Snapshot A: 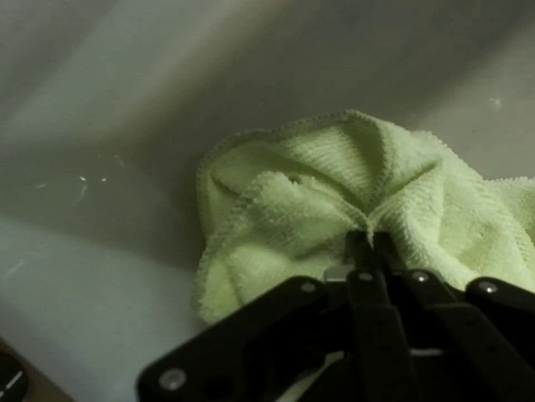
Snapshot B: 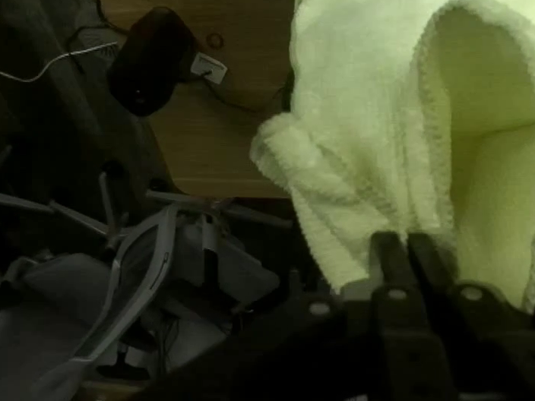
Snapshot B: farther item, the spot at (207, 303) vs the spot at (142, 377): The spot at (142, 377)
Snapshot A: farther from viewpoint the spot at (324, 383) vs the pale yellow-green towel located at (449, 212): The pale yellow-green towel located at (449, 212)
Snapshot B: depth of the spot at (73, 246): 114.7 inches
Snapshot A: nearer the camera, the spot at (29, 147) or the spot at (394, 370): The spot at (394, 370)
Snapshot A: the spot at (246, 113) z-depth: 7.7 inches
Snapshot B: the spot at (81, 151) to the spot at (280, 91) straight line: 63.8 inches
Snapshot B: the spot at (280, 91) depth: 42.1 inches
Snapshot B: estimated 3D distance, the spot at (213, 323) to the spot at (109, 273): 24.9 inches
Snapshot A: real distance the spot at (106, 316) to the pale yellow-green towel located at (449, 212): 5.4 inches
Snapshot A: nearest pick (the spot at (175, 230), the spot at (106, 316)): The spot at (106, 316)
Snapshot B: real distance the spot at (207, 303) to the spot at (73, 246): 57.7 inches
